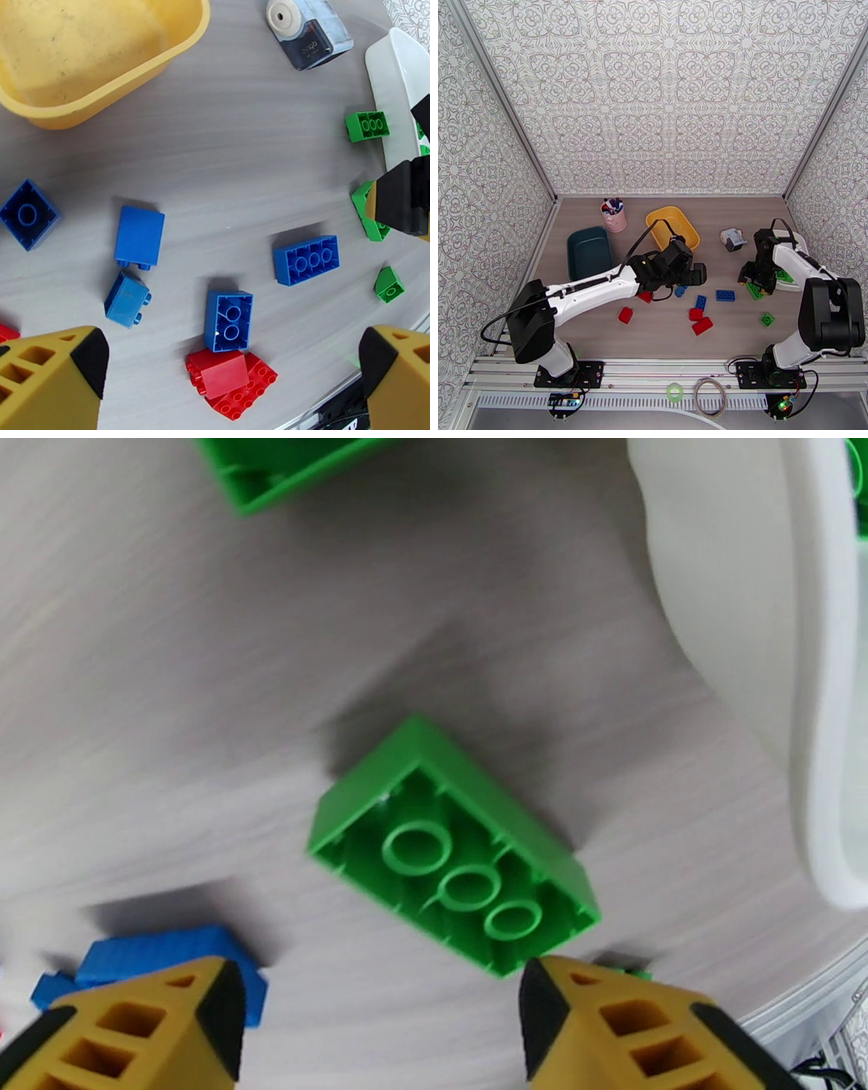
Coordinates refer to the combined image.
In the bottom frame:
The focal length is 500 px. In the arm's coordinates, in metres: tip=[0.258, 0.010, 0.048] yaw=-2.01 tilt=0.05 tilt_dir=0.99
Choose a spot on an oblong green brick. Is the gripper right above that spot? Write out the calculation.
Oblong green brick: pixel (455, 864)
Spot straight below the gripper: (402, 935)
Gap right in the image ~ 0.010 m
Gap up in the image ~ 0.018 m
Image right, in the arm's axes = (cos(yaw), sin(yaw)) = (cos(-2.01), sin(-2.01)) = (-0.425, -0.905)
Image up, in the arm's axes = (-sin(yaw), cos(yaw)) = (0.905, -0.425)
Move = gap right * image right + gap up * image up = 0.010 * (-0.425, -0.905) + 0.018 * (0.905, -0.425) = (0.012, -0.017) m
Goal = tip + move = (0.258, 0.010) + (0.012, -0.017) = (0.270, -0.007) m
Length of the move = sqrt(0.012**2 + (-0.017)**2) = 0.021 m
Lined up (within 0.02 m)? 0.021 >= 0.02, so no
